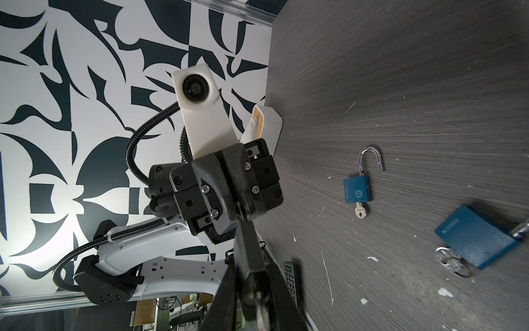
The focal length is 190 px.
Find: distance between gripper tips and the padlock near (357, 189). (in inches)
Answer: 9.0 inches.
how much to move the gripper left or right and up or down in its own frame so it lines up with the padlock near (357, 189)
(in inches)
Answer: It's 6.0 inches to the right and 2.3 inches down in the gripper's frame.
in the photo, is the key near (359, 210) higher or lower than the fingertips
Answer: The key near (359, 210) is higher in the photo.
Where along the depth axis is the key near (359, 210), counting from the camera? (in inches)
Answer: The depth is 10.5 inches.
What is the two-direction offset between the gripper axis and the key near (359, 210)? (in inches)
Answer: To center the key near (359, 210) on the tool axis, the gripper moves 6.1 inches to the right and 3.3 inches down.
